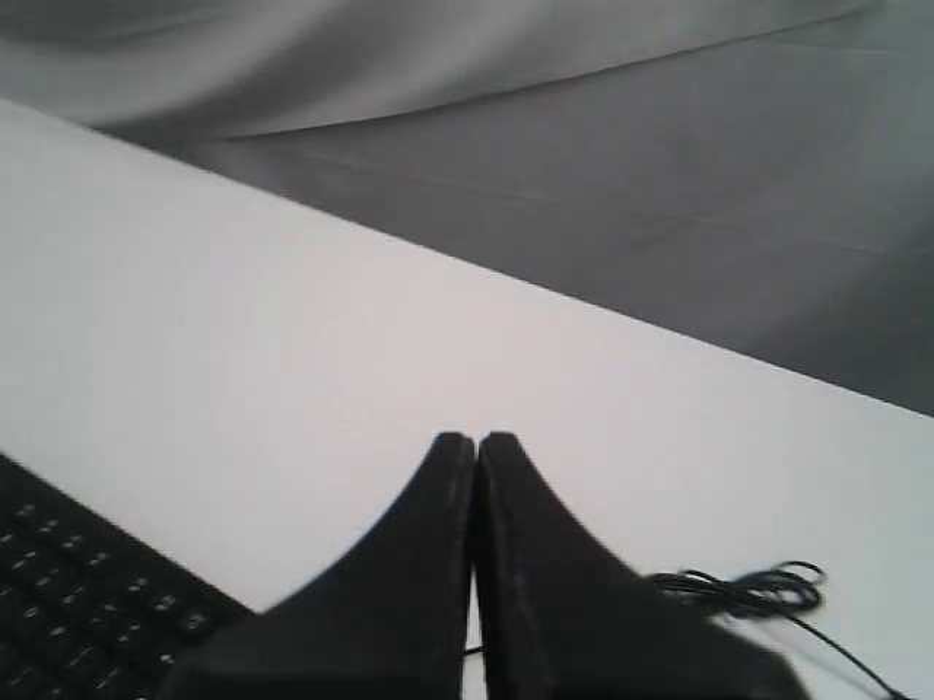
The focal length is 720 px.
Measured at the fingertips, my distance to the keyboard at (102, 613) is 31.2 cm.
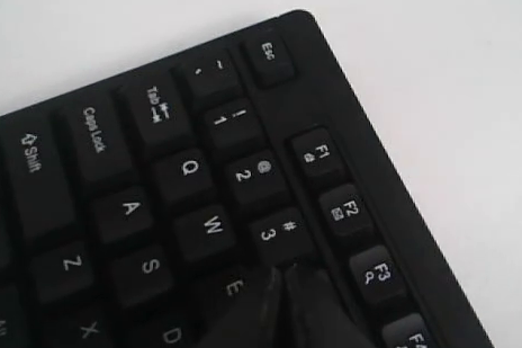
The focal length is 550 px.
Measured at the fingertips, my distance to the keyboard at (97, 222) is 6.8 cm.
